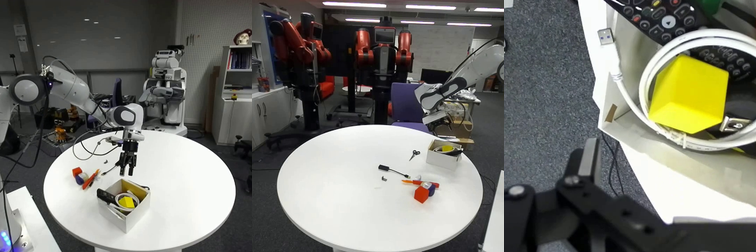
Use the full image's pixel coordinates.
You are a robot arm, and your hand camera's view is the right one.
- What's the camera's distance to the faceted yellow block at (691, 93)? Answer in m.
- Close to 0.251 m.
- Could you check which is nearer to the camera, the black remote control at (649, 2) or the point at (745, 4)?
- Closer: the black remote control at (649, 2)
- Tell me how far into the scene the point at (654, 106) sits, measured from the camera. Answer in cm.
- Somewhere near 26.9 cm.
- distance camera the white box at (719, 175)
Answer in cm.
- Roughly 29.0 cm.
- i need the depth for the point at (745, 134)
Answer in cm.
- About 28.3 cm.
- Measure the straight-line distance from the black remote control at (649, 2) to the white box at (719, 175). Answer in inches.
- The distance is about 6.7 in.
